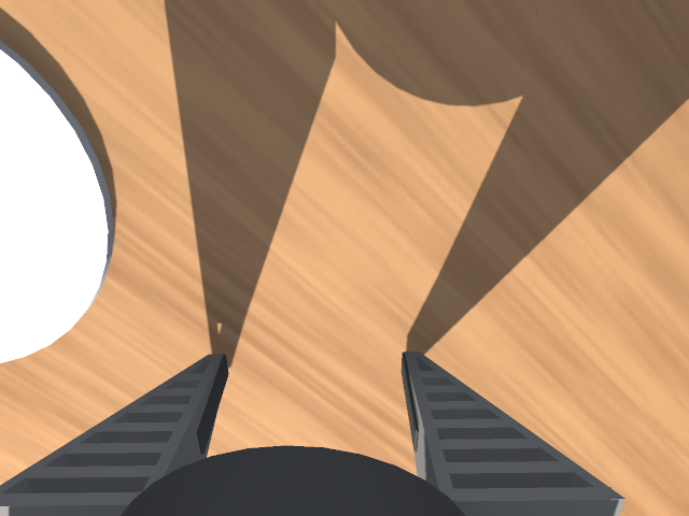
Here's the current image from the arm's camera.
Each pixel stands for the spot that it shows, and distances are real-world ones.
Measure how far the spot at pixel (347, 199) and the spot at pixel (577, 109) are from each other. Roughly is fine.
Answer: 0.06 metres.
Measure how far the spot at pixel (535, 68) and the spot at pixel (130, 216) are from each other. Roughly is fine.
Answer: 0.11 metres.
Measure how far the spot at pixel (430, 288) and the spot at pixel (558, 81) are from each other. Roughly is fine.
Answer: 0.06 metres.
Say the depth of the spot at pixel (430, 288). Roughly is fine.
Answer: 0.15 metres.
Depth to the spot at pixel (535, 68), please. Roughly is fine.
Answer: 0.12 metres.
